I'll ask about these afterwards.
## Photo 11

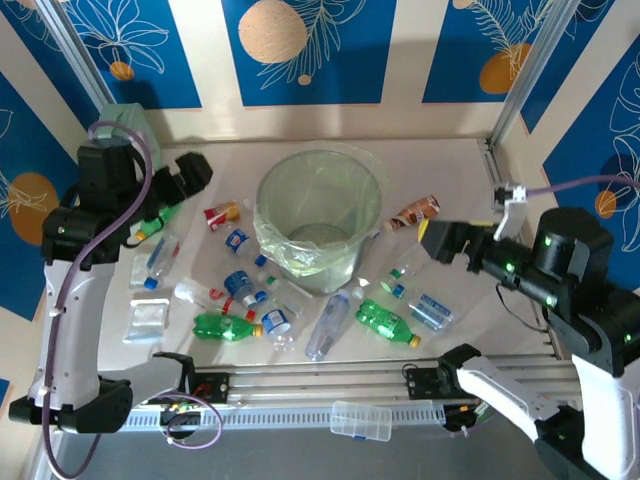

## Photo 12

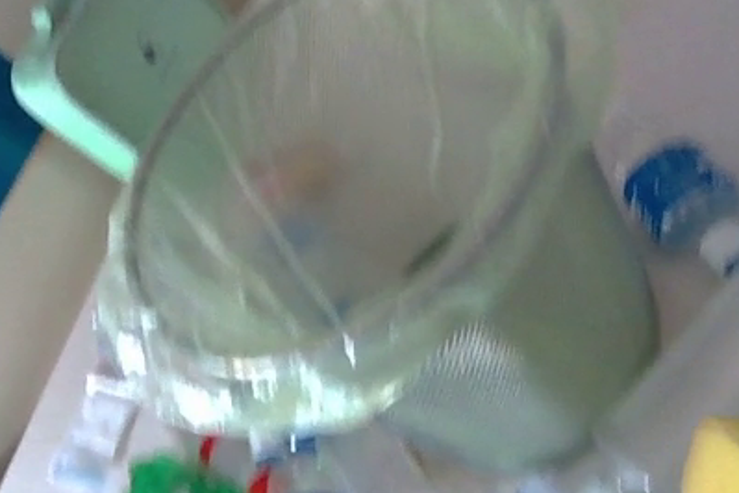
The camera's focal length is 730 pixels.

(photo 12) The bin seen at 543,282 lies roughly twenty-eight centimetres from the fingertips.
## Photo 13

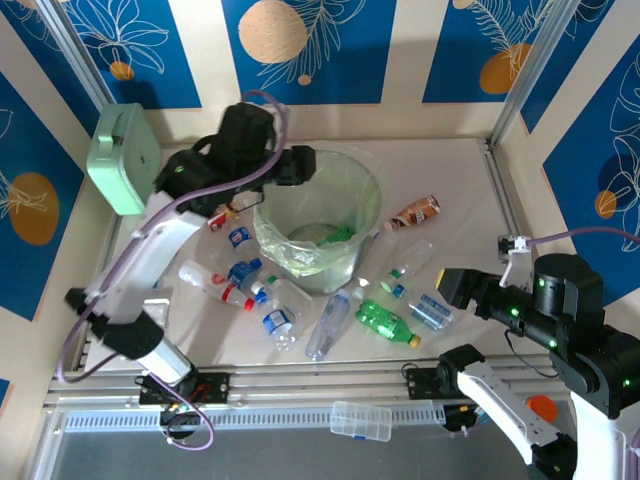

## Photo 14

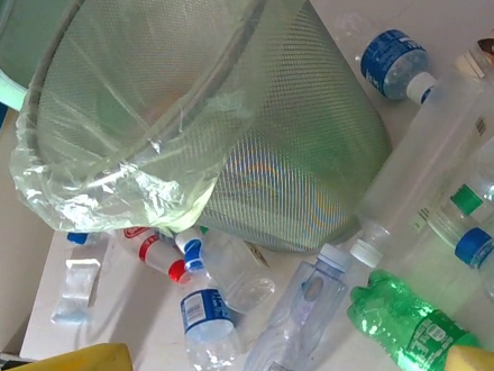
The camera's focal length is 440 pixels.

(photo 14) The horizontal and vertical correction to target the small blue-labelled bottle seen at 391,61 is eleven centimetres to the right and zero centimetres up.
